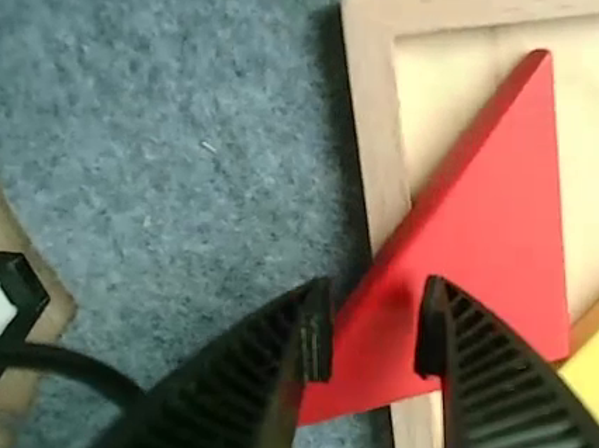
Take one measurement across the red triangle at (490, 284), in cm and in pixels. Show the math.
True span ≈ 4.5 cm
Endpoints: (401, 223), (568, 337)
Span in the image = √((568 - 401)² + (337 - 223)²) = 202 px
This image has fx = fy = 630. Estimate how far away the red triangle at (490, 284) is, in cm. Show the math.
Distance from the camera = focal length × true span / span in the image = 630 × 4.5 / 202 = 14.0 cm
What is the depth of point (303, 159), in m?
0.140
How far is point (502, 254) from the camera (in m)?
0.132
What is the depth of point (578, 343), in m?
0.143
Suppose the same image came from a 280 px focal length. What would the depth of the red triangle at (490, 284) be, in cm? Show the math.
Distance from the camera = focal length × true span / span in the image = 280 × 4.5 / 202 = 6.2 cm
